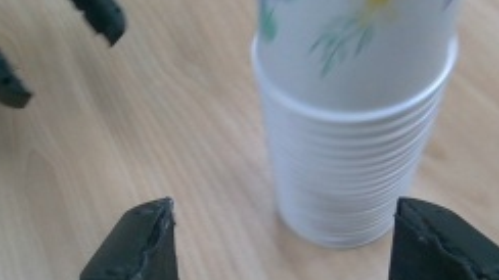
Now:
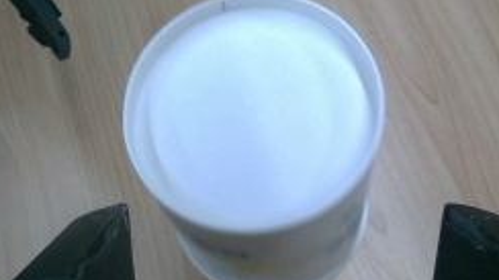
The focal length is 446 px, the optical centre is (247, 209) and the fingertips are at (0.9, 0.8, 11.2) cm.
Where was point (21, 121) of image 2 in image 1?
[54, 135]
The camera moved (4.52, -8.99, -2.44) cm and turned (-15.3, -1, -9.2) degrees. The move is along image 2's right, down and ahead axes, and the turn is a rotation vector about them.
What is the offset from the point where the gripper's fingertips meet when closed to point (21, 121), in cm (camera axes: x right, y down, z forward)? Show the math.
Match in image 1: (54, 135)
Lens distortion: small
Without the rotation = (54, 135) rotated by (15.3, 1, 9.2) degrees = (71, -28)
Shift in y = -28 − 121 = -149 px
Pixels from centre = -28 − 209 = -237 px
Depth = (focal length × move down − pixels from centre × move ahead) ÷ shift = (446 × (-8.99) − (-237) × (-2.44)) ÷ (-149) = (-4009.54 − 578.28) ÷ (-149) = -4587.82 ÷ (-149) = 30.8 cm
Right of the camera ≈ -15.8 cm
Down from the camera ≈ -6.1 cm
From the fingertips = (right, down, depth) − fingertips = (-15.8, -6.1, 30.8) − (0.9, 0.8, 11.2) = (-16.7, -6.9, 19.6) cm
Between the fingers? no
